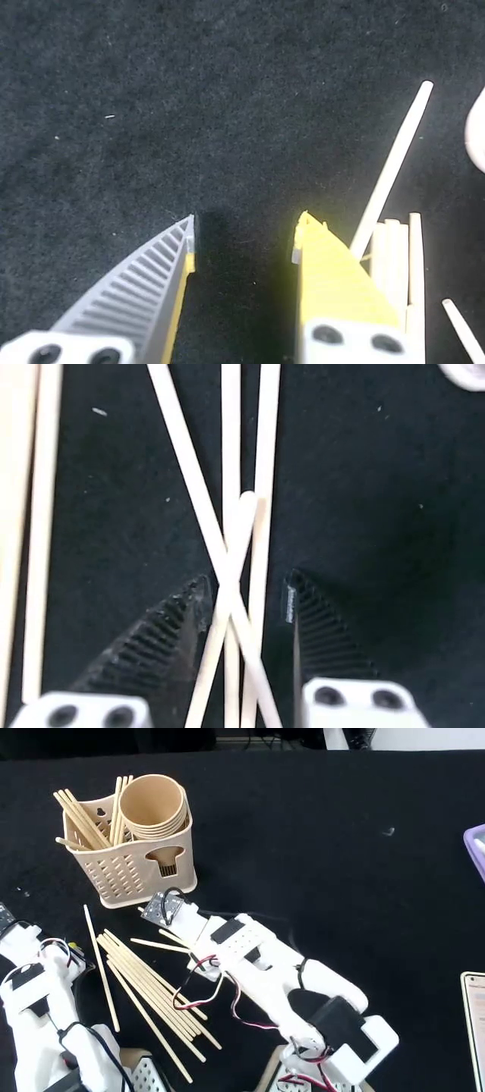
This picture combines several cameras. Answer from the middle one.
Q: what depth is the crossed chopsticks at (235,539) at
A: 12.0 cm
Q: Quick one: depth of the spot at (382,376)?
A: 11.2 cm
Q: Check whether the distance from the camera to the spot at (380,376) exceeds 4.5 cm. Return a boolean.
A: true
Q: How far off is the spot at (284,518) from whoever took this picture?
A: 12.1 cm
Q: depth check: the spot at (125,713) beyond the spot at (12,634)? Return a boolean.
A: false
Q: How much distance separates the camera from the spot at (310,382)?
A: 11.1 cm
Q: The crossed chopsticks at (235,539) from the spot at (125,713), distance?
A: 6.4 cm
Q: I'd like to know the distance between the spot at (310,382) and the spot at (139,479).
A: 6.4 cm
